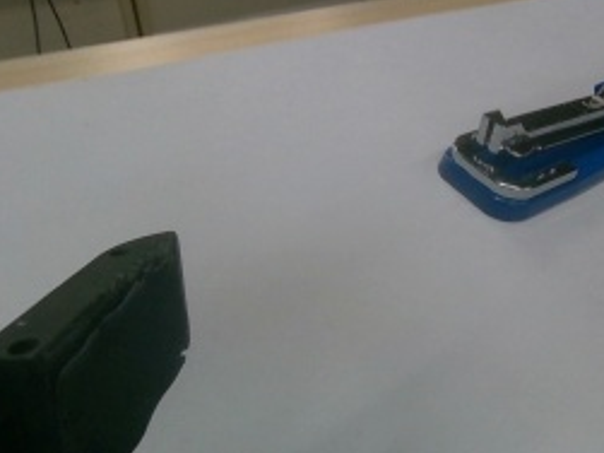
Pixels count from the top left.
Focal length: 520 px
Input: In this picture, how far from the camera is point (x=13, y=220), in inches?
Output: 9.7 in
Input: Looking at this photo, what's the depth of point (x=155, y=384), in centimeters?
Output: 8.4 cm
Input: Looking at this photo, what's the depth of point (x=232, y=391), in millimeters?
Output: 182 mm
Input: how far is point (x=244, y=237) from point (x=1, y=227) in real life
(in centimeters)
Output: 10.5 cm
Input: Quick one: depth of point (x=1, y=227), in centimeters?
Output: 24.4 cm
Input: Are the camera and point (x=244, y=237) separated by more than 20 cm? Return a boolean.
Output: true
